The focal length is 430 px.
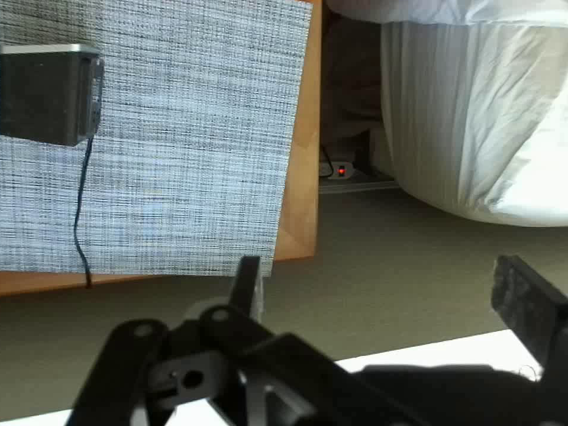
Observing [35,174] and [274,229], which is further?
[274,229]

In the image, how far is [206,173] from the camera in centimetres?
51.2

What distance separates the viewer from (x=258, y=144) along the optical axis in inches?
20.25

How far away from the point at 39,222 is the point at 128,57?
20.5cm

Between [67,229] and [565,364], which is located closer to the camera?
[565,364]

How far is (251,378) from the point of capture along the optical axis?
94 millimetres

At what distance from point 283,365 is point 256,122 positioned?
0.440m

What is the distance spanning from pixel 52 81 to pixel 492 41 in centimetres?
51.8

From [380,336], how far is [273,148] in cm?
24.6

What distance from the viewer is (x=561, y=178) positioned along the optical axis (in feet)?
2.050

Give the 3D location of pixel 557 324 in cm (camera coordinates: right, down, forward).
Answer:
(7.7, 3.1, 12.0)

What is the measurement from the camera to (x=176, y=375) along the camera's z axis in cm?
11.3

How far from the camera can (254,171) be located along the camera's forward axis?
524 millimetres

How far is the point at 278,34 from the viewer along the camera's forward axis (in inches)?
18.83

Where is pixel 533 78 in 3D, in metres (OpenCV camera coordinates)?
(0.334, -0.180, 0.572)

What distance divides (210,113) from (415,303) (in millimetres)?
325

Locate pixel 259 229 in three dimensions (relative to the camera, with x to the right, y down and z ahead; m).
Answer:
(-0.031, 0.021, 0.550)

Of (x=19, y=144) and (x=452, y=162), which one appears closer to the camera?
(x=19, y=144)

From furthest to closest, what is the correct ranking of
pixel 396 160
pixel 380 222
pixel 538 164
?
pixel 396 160 > pixel 380 222 > pixel 538 164

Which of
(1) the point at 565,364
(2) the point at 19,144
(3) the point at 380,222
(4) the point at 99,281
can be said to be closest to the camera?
(1) the point at 565,364

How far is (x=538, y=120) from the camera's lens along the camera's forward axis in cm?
59.3

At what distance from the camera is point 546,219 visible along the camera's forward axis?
2.152ft

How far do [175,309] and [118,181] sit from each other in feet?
0.518
